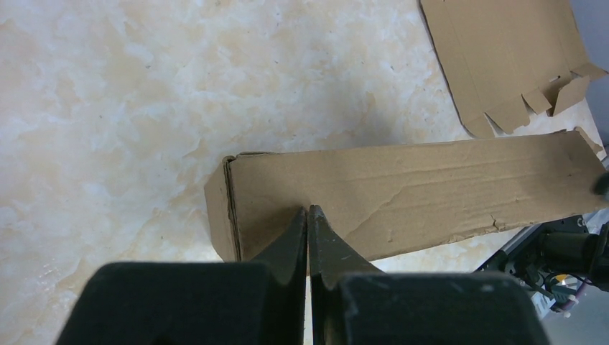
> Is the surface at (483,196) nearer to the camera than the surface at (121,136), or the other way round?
the surface at (483,196)
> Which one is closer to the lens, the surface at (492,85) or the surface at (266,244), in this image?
the surface at (266,244)
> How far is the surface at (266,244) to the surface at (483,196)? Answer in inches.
approx. 5.5 inches
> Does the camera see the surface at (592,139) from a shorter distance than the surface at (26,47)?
no
